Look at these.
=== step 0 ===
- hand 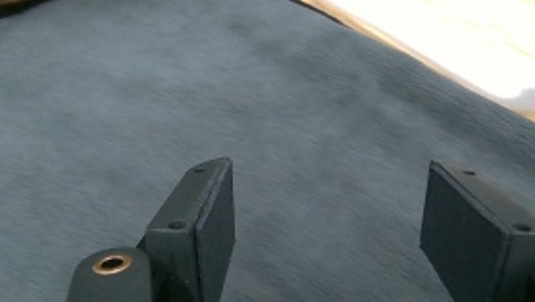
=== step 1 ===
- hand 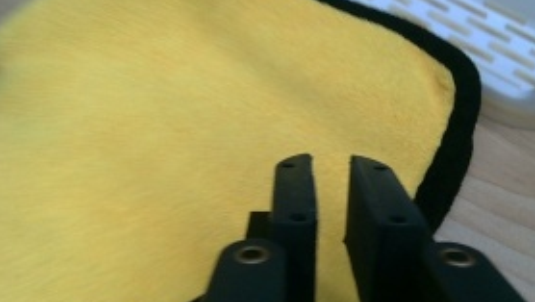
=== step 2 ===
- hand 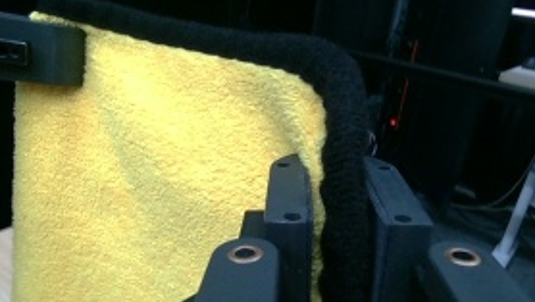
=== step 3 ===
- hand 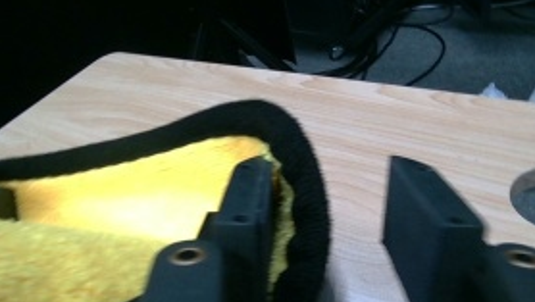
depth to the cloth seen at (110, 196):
179 mm
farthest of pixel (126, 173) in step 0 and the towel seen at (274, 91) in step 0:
the towel seen at (274, 91) in step 0
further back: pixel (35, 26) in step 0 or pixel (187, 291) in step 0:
pixel (35, 26) in step 0
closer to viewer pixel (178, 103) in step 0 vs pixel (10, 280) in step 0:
pixel (10, 280) in step 0
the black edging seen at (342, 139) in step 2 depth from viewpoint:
93 mm
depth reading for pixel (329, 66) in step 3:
1606 mm
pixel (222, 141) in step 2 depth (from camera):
142 mm
